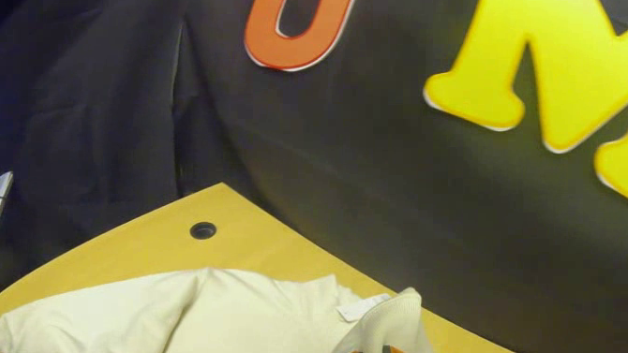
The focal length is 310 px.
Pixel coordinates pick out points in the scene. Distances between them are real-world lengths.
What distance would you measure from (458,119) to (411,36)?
0.136 m

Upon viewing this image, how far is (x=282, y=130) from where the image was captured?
1.781 ft

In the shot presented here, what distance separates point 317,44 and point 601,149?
1.385 feet

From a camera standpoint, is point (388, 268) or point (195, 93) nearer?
point (388, 268)

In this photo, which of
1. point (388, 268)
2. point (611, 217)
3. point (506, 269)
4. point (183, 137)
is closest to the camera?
point (611, 217)

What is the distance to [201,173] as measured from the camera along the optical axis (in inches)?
33.67

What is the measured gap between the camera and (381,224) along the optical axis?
0.445 metres

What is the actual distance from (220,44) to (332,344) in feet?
2.354

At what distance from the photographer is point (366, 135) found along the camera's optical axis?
41.6 cm

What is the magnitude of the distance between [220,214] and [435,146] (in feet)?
1.599

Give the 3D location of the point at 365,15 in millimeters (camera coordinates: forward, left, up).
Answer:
(363, -56, 263)

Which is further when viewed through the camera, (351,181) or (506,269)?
(351,181)

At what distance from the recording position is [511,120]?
0.276 metres

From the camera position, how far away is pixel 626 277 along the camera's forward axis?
0.619 ft

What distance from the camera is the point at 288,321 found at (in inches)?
14.84

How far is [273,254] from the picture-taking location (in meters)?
0.543

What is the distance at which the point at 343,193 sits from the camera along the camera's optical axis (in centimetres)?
48.2

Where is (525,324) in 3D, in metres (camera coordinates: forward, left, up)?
(0.304, -0.305, -0.240)

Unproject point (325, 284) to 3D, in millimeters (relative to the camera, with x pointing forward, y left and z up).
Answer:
(467, -15, -202)

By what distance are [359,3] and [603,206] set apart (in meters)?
0.436

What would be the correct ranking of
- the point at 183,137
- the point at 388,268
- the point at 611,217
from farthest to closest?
the point at 183,137 > the point at 388,268 > the point at 611,217

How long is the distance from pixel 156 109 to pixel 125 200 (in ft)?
1.142
